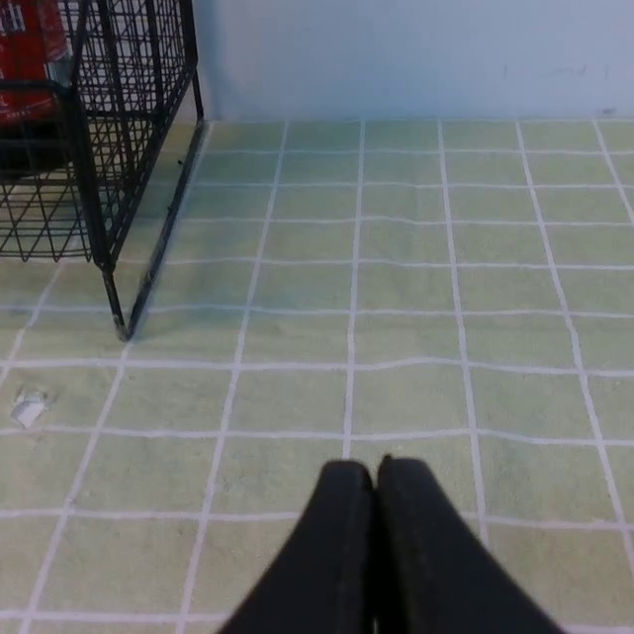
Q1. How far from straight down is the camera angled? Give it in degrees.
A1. 53

